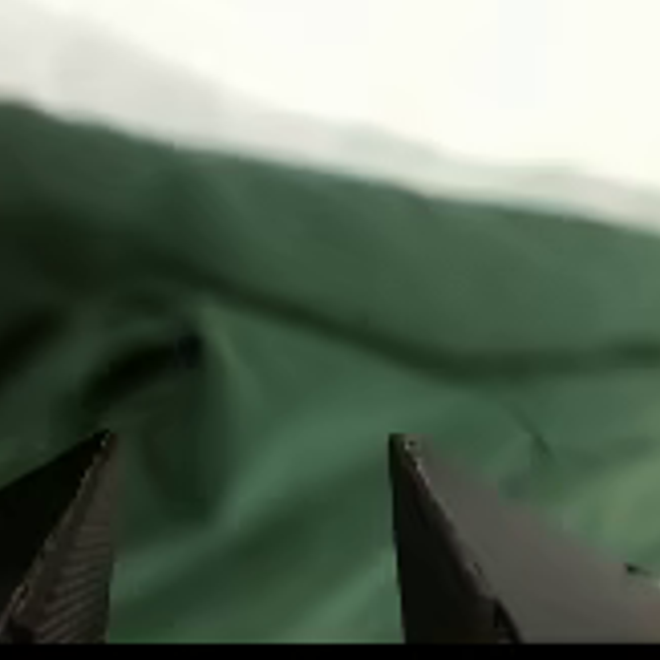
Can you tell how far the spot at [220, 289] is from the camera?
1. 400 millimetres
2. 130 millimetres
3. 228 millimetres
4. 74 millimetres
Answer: 3
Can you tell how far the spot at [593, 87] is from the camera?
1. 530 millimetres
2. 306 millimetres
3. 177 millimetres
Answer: 2
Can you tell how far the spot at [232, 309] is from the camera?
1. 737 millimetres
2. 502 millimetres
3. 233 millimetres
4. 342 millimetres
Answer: 3
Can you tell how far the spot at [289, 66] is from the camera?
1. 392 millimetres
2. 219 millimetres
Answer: 2
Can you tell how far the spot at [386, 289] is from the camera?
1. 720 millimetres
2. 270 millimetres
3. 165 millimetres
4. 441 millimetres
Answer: 2
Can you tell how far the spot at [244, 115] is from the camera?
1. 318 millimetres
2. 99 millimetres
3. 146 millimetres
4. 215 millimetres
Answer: 4
